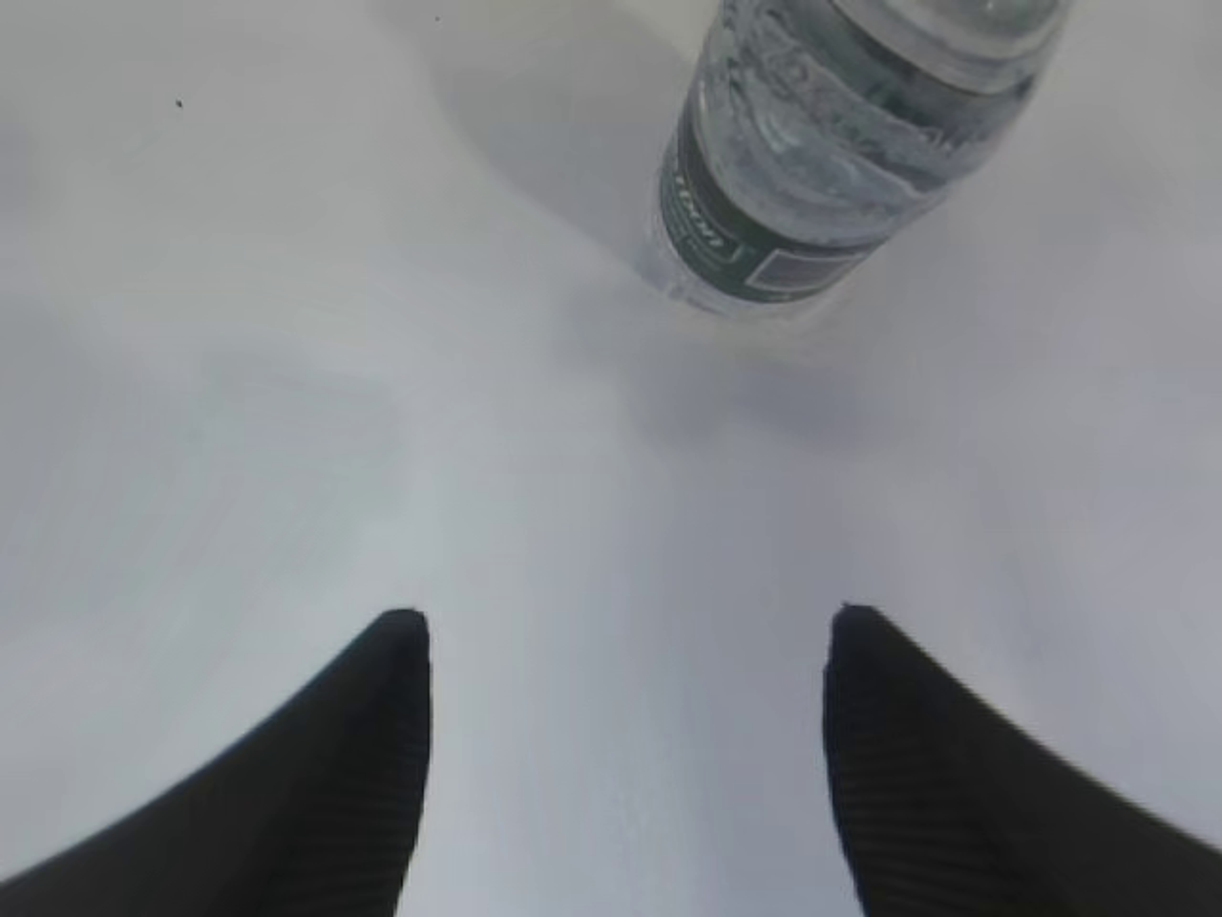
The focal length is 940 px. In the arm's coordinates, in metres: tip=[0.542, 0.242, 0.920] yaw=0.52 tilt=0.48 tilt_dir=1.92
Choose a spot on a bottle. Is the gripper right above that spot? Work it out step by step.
Bottle: at (833, 119)
Spot straight below the gripper: (578, 595)
Error right in the picture ≈ 0.036 m
Error up in the picture ≈ 0.085 m
Picture right, in the arm's axes = (cos(yaw), sin(yaw)) = (cos(0.52), sin(0.52)) = (0.868, 0.497)
Picture up, in the arm's axes = (-sin(yaw), cos(yaw)) = (-0.497, 0.868)
Move = error right · picture right + error up · picture up = 0.036 · (0.868, 0.497) + 0.085 · (-0.497, 0.868) = (-0.011, 0.092) m
New position = tip + move = (0.542, 0.242) + (-0.011, 0.092) = (0.531, 0.334) m
Distance to move = √((-0.011)² + 0.092²) = 0.093 m
Lined up (within 0.02 m)? 0.093 ≥ 0.02, so no
